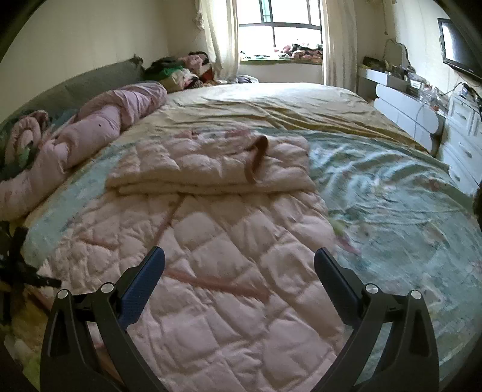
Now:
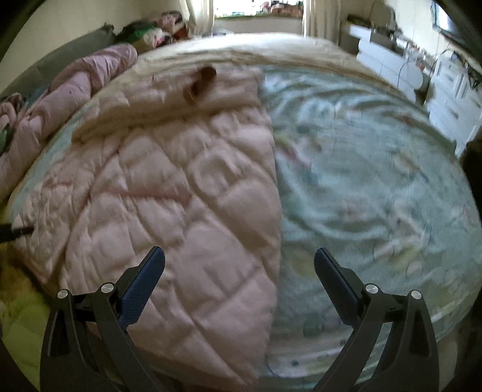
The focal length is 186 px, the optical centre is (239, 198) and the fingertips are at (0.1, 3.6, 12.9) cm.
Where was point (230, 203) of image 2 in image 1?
[308, 302]
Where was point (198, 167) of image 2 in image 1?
[273, 263]
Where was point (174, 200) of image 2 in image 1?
[254, 297]
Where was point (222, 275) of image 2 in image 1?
[306, 359]
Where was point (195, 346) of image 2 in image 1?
out of view
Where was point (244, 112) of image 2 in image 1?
[302, 197]
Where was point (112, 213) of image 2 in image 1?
[182, 301]
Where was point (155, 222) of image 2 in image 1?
[238, 317]
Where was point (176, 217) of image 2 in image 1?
[258, 313]
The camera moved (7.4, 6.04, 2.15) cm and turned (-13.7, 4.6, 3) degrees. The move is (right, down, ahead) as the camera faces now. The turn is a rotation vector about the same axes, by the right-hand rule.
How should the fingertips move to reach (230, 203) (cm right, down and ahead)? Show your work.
Match in image 1: (308, 302)
Lens distortion: too large to triangulate
Depth by eye ≈ 17.5 cm
Right of the camera = (x - centre x) · depth / focal length = (230 - 239) · 17.5 / 186 = -0.8 cm
Down from the camera = (y - centre y) · depth / focal length = (203 - 198) · 17.5 / 186 = 0.5 cm
Offset = (right, down, depth) - fingertips = (-0.8, 0.5, 17.5) - (0.1, 3.6, 12.9) = (-0.9, -3.1, 4.6) cm
Between the fingers? no
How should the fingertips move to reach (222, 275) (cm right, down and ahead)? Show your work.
Match in image 1: (306, 359)
Lens distortion: too large to triangulate
Depth by eye ≈ 14.2 cm
Right of the camera ≈ -1.4 cm
Down from the camera ≈ 6.3 cm
Offset = (right, down, depth) - fingertips = (-1.4, 6.3, 14.2) - (0.1, 3.6, 12.9) = (-1.5, 2.7, 1.3) cm
Between the fingers? no
